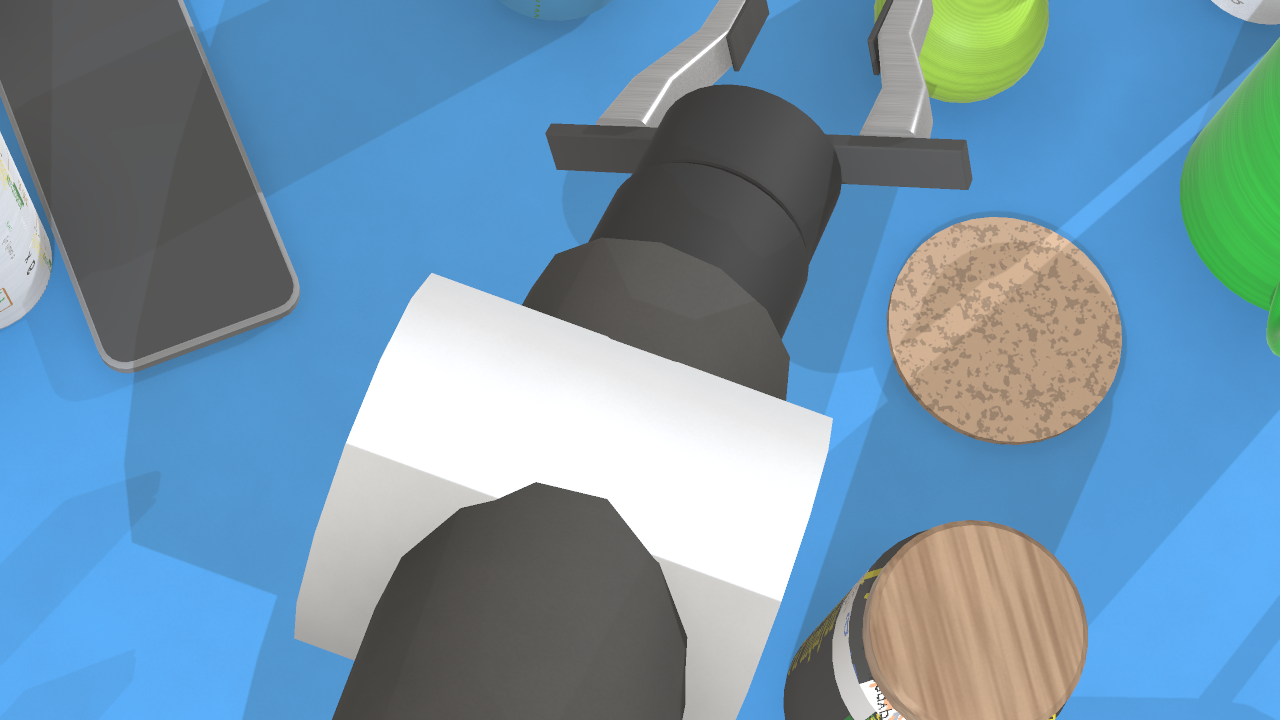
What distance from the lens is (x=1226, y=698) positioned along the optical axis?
2.500 feet

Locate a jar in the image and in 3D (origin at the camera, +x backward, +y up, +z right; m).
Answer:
(947, 634), at (-0.609, -0.077, 0.087)

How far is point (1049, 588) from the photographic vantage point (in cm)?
61.6

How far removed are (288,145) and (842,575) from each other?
25.5 centimetres

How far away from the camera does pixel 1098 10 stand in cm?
84.3

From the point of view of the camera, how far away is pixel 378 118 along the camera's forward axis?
800 mm

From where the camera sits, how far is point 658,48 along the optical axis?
820mm

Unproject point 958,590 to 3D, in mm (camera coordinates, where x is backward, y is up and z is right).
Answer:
(-614, -65, 90)

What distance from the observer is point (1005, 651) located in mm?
609

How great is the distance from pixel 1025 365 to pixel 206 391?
295mm

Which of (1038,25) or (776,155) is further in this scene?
(1038,25)

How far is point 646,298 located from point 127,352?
0.877 ft

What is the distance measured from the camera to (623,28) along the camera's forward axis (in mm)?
821

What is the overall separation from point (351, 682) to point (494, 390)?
0.079 metres

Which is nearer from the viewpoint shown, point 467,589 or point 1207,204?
point 467,589

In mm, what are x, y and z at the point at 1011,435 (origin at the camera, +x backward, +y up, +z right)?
(-780, -27, 134)

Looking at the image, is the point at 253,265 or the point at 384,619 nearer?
the point at 384,619

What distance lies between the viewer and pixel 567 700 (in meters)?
0.453
